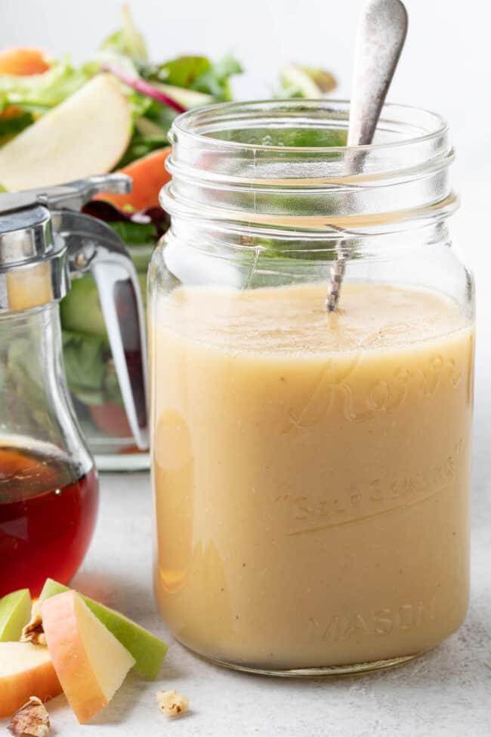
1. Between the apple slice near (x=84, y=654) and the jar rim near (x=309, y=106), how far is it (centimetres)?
15.2
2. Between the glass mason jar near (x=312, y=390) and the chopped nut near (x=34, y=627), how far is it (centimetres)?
9.1
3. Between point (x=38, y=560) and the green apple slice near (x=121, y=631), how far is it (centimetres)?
3.6
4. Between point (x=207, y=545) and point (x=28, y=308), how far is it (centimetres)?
7.6
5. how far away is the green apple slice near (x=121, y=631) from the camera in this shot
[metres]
0.454
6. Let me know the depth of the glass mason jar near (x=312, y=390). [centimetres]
42.5
